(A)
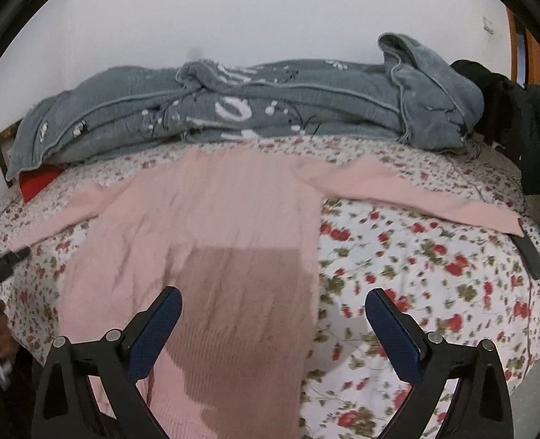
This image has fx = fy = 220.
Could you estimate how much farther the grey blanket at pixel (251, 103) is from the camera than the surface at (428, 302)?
Roughly 35.4 cm.
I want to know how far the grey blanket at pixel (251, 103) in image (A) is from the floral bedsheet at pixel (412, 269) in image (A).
I get 51.5 cm.
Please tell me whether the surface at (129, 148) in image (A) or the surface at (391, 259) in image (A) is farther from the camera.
The surface at (129, 148) in image (A), it's more distant.
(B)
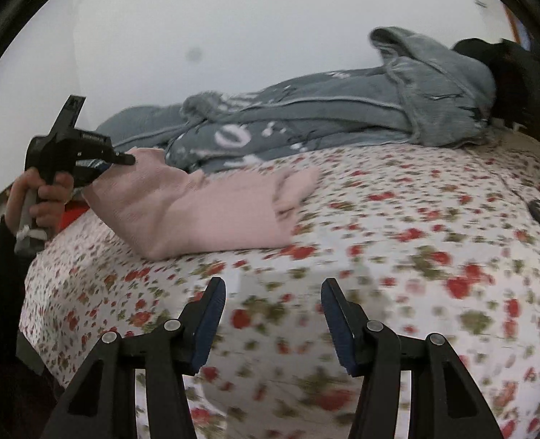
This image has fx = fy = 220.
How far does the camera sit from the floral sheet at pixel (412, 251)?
Estimated at 16.0 cm.
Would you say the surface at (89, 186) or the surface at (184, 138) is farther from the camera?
The surface at (184, 138) is deeper.
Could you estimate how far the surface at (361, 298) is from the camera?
Around 14.2 cm.
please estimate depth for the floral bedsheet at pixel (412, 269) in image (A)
Somewhere near 18.6 cm.
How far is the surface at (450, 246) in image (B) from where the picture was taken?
Around 15.1 cm.
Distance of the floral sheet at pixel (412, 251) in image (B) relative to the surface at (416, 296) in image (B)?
I'd say 5.0 cm.
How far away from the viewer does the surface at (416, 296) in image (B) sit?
Somewhere near 12.3 cm.
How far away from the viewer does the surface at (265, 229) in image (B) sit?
I'd estimate 23.8 cm.
